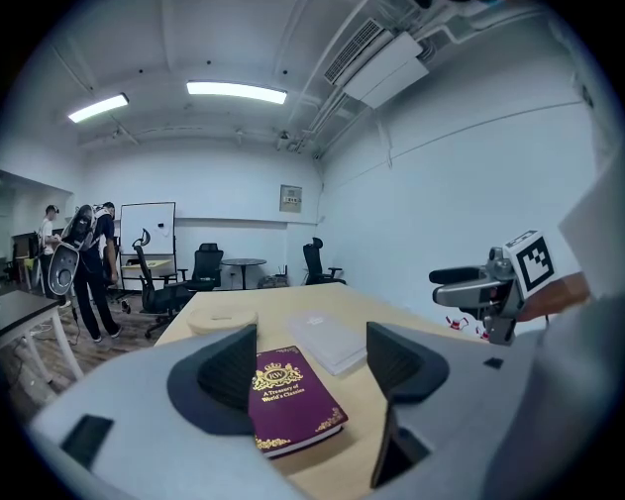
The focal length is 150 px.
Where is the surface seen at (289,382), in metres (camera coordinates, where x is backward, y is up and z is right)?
(-0.223, -0.252, -0.043)

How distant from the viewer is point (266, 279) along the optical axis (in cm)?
265.1

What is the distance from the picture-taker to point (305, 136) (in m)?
2.358

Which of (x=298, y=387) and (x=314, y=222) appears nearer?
(x=298, y=387)

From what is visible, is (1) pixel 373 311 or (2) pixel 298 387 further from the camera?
(1) pixel 373 311

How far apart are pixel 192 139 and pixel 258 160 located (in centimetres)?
141.0

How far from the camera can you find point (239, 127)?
6.713ft

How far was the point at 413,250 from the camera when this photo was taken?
4.436 ft

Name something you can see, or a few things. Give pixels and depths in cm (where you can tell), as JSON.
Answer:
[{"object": "pale wooden table", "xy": [356, 448]}, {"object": "maroon book", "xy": [290, 399]}, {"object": "whiteboard", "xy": [141, 217]}, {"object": "round tan box", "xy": [223, 317], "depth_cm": 39.4}, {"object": "grey book", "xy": [331, 338], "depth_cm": 38.8}]

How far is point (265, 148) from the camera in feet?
8.485

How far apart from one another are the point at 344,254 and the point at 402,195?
1282 millimetres

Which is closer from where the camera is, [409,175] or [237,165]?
[409,175]

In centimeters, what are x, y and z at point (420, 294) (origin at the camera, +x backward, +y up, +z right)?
(-125.8, -44.3, 107.5)

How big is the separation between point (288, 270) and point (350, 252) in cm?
134.6

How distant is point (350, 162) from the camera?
2.227m

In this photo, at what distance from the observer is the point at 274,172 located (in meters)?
2.714

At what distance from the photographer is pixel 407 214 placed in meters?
1.403

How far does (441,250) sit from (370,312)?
103.3 cm
